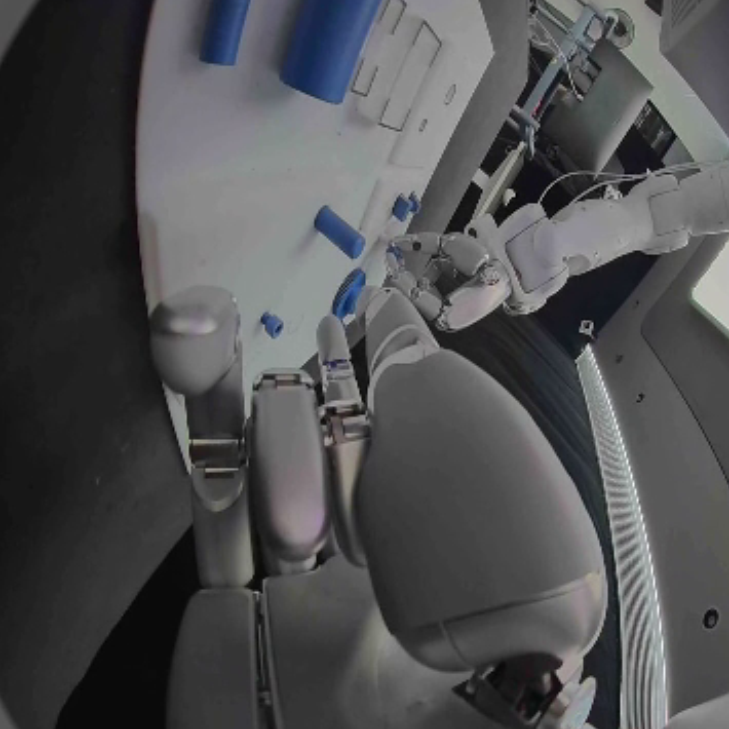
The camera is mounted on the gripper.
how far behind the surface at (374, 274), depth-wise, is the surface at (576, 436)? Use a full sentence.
Measured from the camera, the surface at (576, 436) sits behind the surface at (374, 274) by 126.9 cm.
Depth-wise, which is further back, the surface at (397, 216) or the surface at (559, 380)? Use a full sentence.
Of the surface at (397, 216) and the surface at (559, 380), the more distant from the viewpoint is the surface at (559, 380).
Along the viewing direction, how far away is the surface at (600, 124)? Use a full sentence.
Measured from the camera, the surface at (600, 124) is 83.1 cm away.
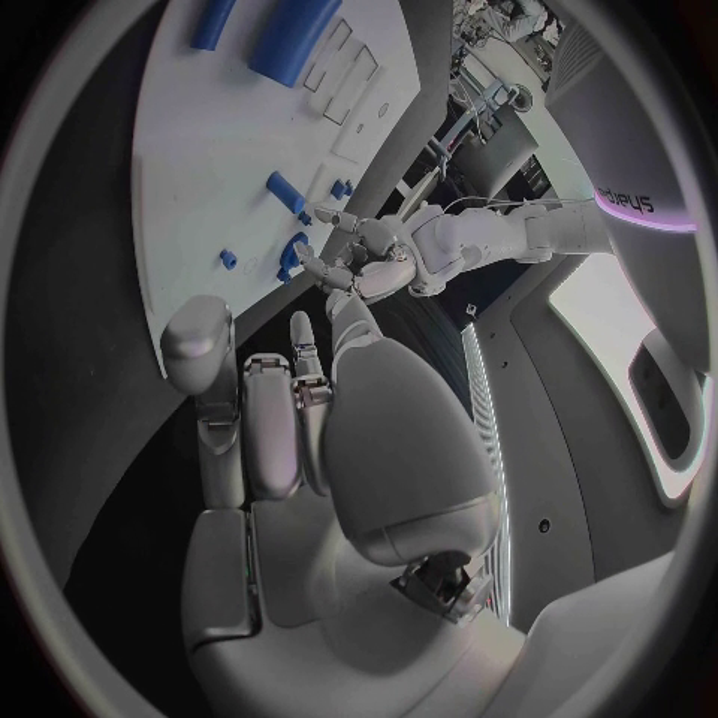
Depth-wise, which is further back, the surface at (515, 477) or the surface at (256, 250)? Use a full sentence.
Of the surface at (515, 477) and the surface at (256, 250), the more distant from the viewpoint is the surface at (515, 477).
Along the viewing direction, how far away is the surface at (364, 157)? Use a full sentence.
Measured from the camera, the surface at (364, 157) is 27.8 cm away.
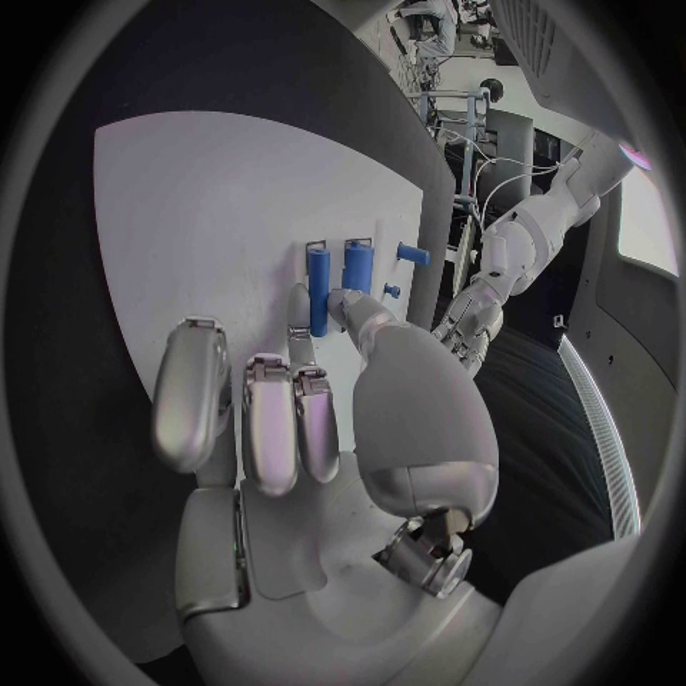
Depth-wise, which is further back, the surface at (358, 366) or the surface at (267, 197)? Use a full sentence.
Of the surface at (358, 366) and the surface at (267, 197), the more distant from the viewpoint is the surface at (358, 366).
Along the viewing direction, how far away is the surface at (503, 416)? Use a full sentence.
Measured from the camera, the surface at (503, 416) is 109.1 cm away.
